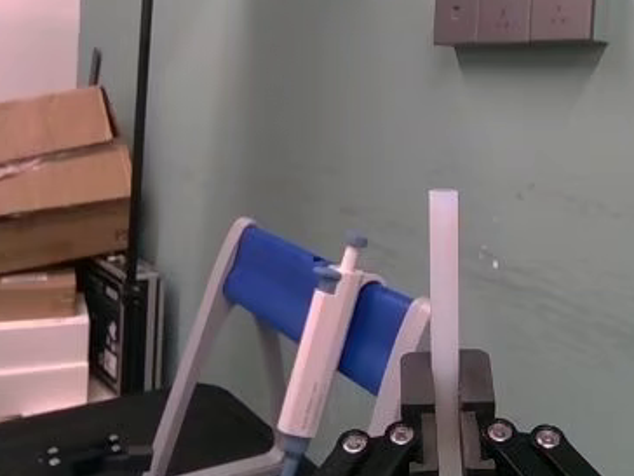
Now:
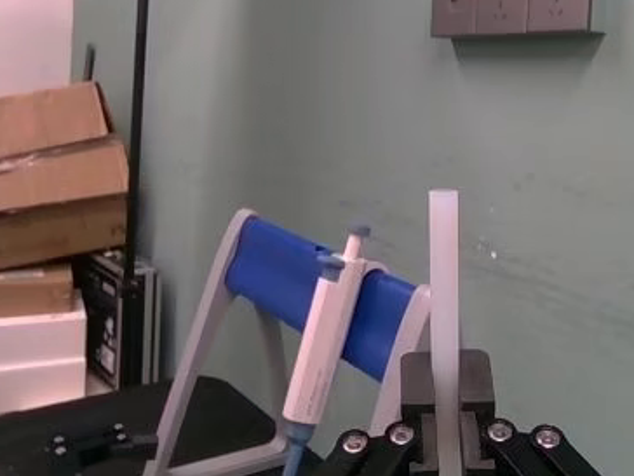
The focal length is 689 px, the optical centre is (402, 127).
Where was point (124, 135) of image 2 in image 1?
[128, 139]
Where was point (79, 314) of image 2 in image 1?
[82, 319]
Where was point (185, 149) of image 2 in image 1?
[189, 154]
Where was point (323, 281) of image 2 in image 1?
[319, 293]
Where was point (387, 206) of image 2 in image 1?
[389, 214]
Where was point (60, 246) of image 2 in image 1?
[63, 250]
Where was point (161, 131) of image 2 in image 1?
[165, 136]
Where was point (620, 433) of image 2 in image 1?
[622, 446]
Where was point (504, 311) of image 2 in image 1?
[505, 321]
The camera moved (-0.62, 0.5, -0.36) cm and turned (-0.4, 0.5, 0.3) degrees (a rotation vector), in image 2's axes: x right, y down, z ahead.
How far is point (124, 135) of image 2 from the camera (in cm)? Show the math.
In image 1: (128, 139)
Lens distortion: small
Without the rotation = (128, 139) rotated by (0.4, -0.5, -0.3) degrees = (121, 136)
Disparity in x = 121 − 124 = -3 px, too small to triangulate
Depth ≈ 199.9 cm
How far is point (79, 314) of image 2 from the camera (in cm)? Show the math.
In image 1: (82, 319)
Lens distortion: small
Without the rotation = (82, 319) rotated by (0.4, -0.5, -0.3) degrees = (76, 316)
Disparity in x = 76 − 79 = -3 px, too small to triangulate
Depth ≈ 165.2 cm
